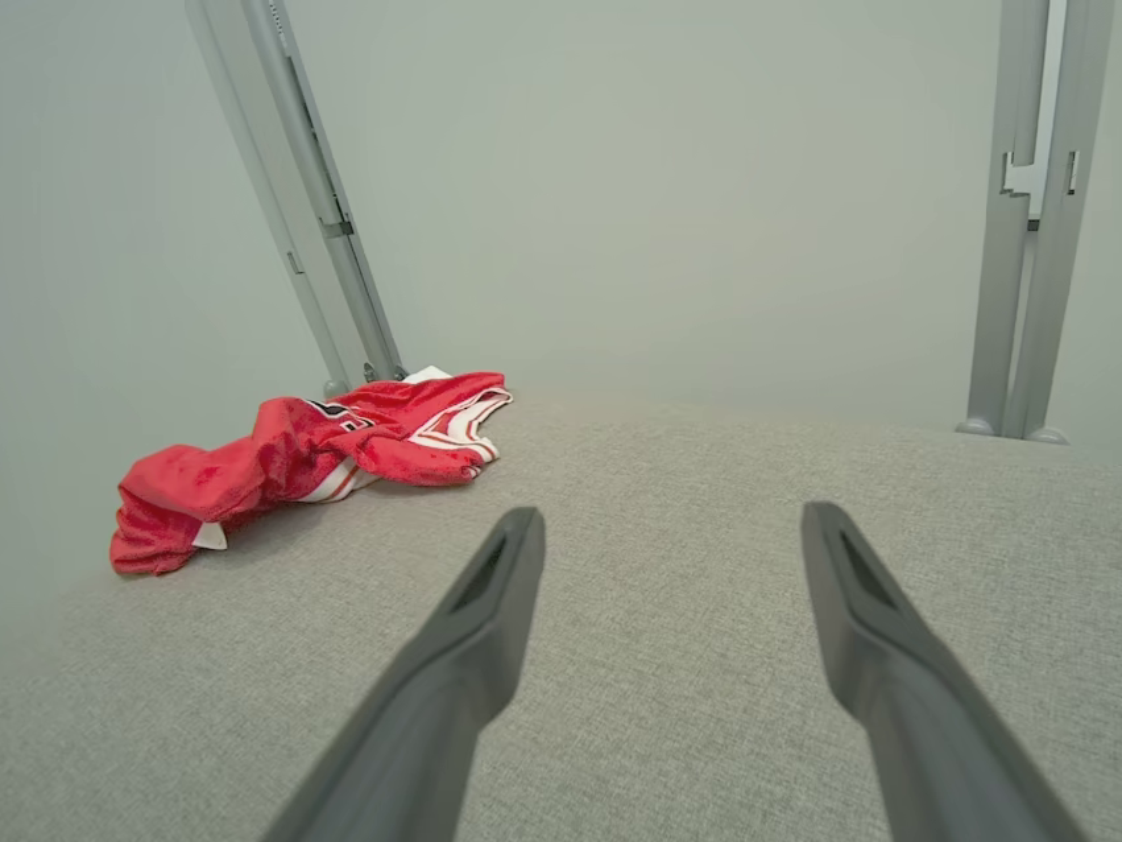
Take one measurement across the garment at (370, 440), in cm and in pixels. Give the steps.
Actual size: about 29.5 cm
Opposite edges: (118, 516), (510, 398)
Size in pixels = sqrt((510 - 118)^2 + (516 - 398)^2) = 409 px
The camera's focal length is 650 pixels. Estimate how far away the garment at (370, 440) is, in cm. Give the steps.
Distance from the camera = focal length * actual size / size in pixels = 650 * 29.5 / 409 = 46.9 cm
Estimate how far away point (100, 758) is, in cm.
29.4
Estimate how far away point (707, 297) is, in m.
0.804
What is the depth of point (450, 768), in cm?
7.1
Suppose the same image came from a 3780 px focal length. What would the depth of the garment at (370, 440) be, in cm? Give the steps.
Distance from the camera = focal length * actual size / size in pixels = 3780 * 29.5 / 409 = 272.6 cm
